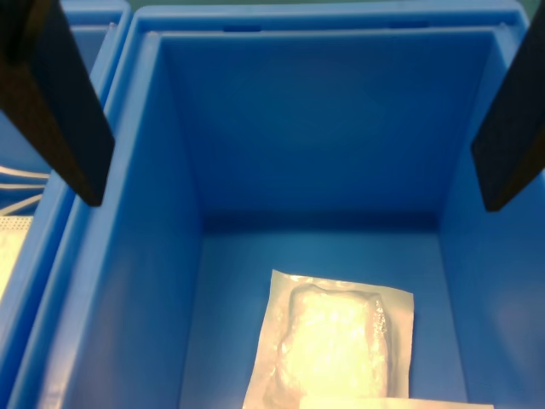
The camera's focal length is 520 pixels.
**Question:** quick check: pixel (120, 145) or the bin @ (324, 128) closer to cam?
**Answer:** Pixel (120, 145).

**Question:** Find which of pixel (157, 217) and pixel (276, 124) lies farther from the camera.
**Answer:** Pixel (276, 124).

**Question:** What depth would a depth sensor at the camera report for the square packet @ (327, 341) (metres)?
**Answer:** 0.228 meters.

